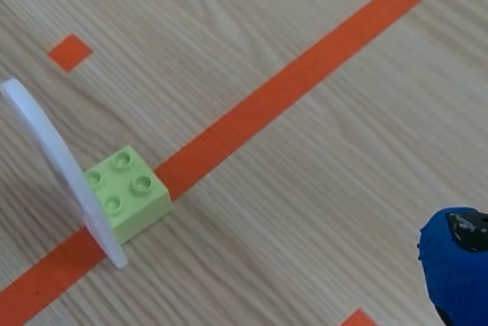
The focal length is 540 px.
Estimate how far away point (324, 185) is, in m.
0.256
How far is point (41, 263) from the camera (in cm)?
24.5
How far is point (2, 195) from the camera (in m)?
0.260
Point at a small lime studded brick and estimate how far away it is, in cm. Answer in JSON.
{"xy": [129, 191], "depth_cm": 23.5}
